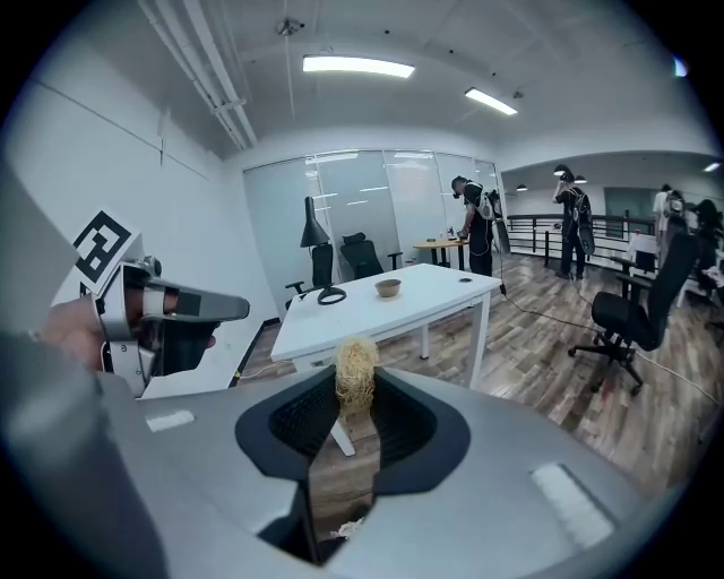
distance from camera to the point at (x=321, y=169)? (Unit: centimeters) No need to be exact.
220 cm.
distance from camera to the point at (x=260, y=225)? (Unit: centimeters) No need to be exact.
219 cm.
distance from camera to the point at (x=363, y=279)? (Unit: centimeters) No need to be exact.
103 cm.
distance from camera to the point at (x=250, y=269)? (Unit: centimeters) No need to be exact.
223 cm.
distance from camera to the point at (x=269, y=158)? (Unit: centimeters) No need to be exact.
197 cm.
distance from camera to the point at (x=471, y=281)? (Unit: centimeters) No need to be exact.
66 cm.
